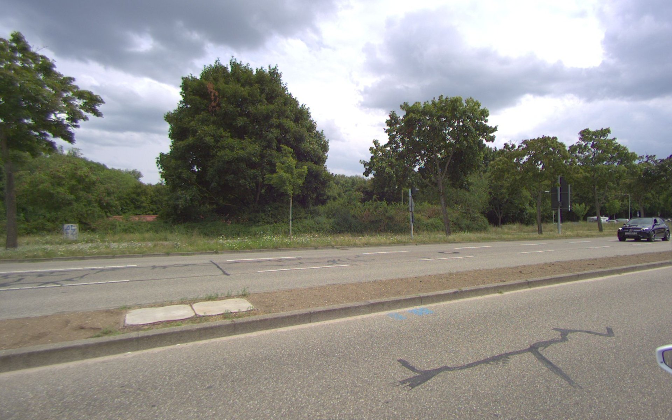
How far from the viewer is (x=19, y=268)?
9.67 m

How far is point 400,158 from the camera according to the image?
25.0 metres

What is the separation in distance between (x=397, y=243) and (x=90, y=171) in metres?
20.5

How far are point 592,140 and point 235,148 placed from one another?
3736 cm

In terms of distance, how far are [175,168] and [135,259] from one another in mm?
11434

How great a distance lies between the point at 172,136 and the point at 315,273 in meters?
19.7

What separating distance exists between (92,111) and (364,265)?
1358 centimetres

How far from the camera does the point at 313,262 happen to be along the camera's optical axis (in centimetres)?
1089

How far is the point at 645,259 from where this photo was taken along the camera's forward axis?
10.5m

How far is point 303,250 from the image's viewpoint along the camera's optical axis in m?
16.0

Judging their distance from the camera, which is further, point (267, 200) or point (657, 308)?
point (267, 200)

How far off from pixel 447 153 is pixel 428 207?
10138 millimetres

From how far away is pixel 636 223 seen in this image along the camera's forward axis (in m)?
25.8

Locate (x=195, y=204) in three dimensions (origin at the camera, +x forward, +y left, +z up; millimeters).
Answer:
(23145, 9593, 484)

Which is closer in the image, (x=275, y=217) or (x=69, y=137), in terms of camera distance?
(x=69, y=137)

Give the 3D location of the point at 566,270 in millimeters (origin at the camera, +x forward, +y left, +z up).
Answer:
(8129, -5371, -1305)

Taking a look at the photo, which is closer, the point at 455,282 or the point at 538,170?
the point at 455,282

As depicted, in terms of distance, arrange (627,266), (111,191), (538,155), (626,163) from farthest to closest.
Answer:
(626,163), (538,155), (111,191), (627,266)

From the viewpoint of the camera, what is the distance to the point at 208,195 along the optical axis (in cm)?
2929

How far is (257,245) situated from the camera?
665 inches

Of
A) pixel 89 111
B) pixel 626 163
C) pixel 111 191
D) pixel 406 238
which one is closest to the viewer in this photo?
pixel 89 111

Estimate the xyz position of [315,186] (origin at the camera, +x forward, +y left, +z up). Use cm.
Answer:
(2790, 191, 204)

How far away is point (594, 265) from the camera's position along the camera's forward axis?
348 inches
